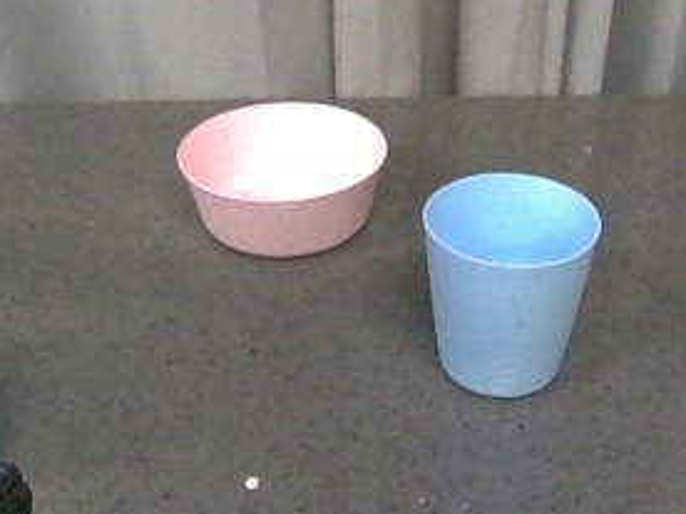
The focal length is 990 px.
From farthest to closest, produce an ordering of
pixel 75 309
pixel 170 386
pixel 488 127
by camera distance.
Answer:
pixel 488 127
pixel 75 309
pixel 170 386

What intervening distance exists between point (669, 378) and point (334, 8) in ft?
1.220

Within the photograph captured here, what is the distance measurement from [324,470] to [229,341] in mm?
103

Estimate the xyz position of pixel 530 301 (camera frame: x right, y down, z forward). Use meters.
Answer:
(0.079, 0.019, 0.417)

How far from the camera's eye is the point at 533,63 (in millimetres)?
724

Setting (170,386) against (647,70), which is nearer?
(170,386)

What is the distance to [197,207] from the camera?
2.009 ft

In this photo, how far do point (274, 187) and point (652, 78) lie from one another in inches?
12.51

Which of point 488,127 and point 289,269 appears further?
point 488,127

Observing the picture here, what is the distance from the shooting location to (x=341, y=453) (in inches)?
16.90

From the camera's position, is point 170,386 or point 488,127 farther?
point 488,127

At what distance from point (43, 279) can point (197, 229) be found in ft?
0.306

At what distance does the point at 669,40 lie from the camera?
2.386ft

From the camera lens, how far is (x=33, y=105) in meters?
0.737

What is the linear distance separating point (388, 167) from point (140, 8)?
8.84 inches

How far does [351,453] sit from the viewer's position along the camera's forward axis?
1.408 feet

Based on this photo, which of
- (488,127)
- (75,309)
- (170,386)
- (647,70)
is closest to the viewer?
(170,386)

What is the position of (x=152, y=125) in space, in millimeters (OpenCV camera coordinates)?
(-135, -94, 706)

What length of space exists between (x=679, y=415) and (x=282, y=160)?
29.7 cm

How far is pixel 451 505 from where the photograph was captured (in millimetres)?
403

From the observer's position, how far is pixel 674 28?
2.366ft

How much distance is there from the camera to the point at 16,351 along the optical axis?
492 mm

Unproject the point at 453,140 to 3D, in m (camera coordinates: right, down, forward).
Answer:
(0.076, -0.080, 0.683)
